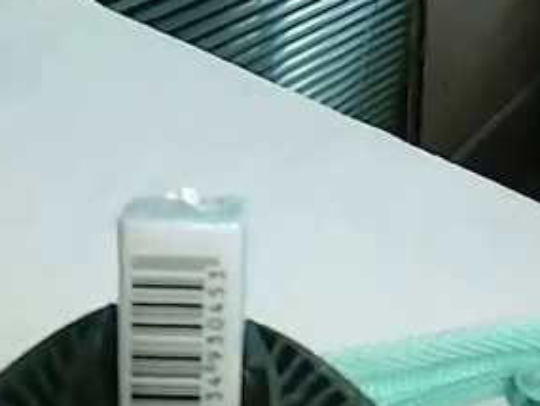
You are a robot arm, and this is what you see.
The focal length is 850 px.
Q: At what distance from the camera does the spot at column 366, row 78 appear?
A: Around 112.0 cm
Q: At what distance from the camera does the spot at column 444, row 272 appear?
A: Around 44.8 cm
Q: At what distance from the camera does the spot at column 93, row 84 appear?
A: Around 57.7 cm
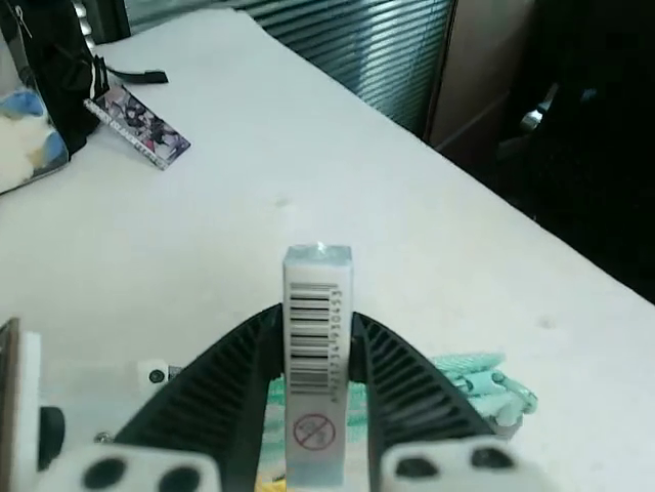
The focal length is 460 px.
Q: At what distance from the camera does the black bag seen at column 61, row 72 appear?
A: Around 42.1 cm
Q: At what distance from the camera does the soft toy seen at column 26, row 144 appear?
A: Around 40.8 cm
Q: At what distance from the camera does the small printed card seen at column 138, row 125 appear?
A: Around 47.3 cm
